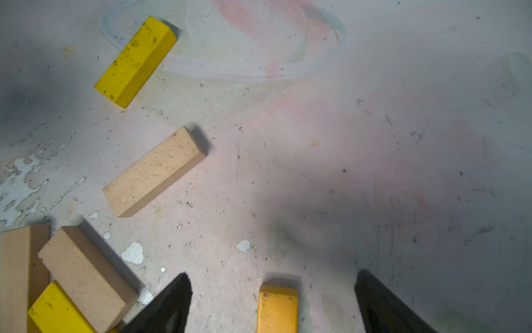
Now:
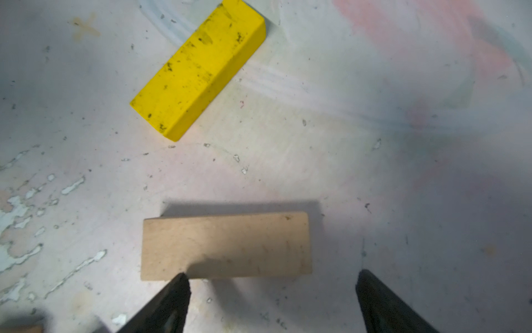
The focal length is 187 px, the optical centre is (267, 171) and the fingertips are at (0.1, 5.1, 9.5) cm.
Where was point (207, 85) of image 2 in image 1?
[137, 70]
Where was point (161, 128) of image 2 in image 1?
[111, 97]
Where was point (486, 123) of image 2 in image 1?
[315, 68]
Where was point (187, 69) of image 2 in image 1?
[125, 62]
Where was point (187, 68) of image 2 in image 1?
[125, 62]
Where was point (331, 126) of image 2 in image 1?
[218, 85]
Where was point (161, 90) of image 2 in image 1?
[111, 76]
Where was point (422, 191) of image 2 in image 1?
[274, 115]
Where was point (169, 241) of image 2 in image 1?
[122, 166]
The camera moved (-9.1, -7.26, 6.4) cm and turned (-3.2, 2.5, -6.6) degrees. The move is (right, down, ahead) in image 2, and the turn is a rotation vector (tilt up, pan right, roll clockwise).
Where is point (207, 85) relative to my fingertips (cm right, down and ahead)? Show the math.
In image 1: (137, 70)
Lens distortion: small
With the camera's turn undone = (137, 70) rotated by (3.2, -2.5, 6.6) degrees = (134, 37)
Parallax in x = 134 − 207 = -73 px
Pixels from centre = 134 − 267 = -133 px
Depth = (focal length × move right − pixels from centre × move ahead) ÷ parallax = (187 × (-9.1) − (-133) × 6.4) ÷ (-73) = (-1701.7 − (-851.2)) ÷ (-73) = -850.5 ÷ (-73) = 11.7 cm
Right of the camera ≈ -3.8 cm
Down from the camera ≈ -5.0 cm
Offset = (right, down, depth) − fingertips = (-3.8, -5.0, 11.7) − (0.1, 5.1, 9.5) = (-3.9, -10.1, 2.2) cm
Would the fingertips close on that exact spot? no
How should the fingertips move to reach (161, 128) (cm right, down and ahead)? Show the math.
In image 1: (111, 97)
Lens distortion: small
With the camera's turn undone = (111, 97) rotated by (3.2, -2.5, 6.6) degrees = (103, 62)
Parallax in y = 62 − 128 = -66 px
Pixels from centre = 62 − 171 = -109 px
Depth = (focal length × move down − pixels from centre × move ahead) ÷ parallax = (187 × (-7.26) − (-109) × 6.4) ÷ (-66) = (-1357.62 − (-697.6)) ÷ (-66) = -660.02 ÷ (-66) = 10.0 cm
Right of the camera = (x − centre x) × depth ÷ focal length = (161 − 267) × 10.0 ÷ 187 = -5.7 cm
Down from the camera = (y − centre y) × depth ÷ focal length = (128 − 171) × 10.0 ÷ 187 = -2.3 cm
Offset = (right, down, depth) − fingertips = (-5.7, -2.3, 10.0) − (0.1, 5.1, 9.5) = (-5.8, -7.4, 0.5) cm
Would the fingertips close on that exact spot? no
